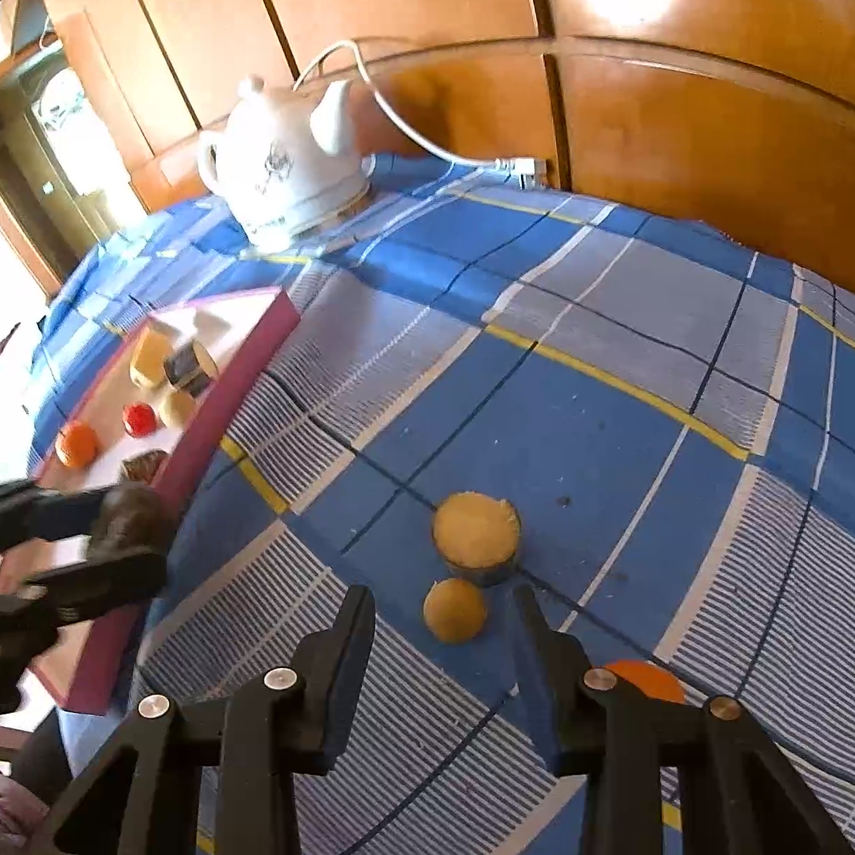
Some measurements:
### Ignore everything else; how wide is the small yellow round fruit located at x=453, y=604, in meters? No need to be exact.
Best guess: 0.02 m.

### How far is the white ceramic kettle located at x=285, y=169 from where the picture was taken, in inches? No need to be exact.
Roughly 12 in from the viewpoint.

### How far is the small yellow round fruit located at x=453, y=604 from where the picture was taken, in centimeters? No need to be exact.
The camera is 15 cm from the small yellow round fruit located at x=453, y=604.

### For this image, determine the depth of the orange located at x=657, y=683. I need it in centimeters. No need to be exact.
11 cm.

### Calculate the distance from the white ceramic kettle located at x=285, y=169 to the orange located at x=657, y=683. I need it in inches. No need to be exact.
That's roughly 18 in.

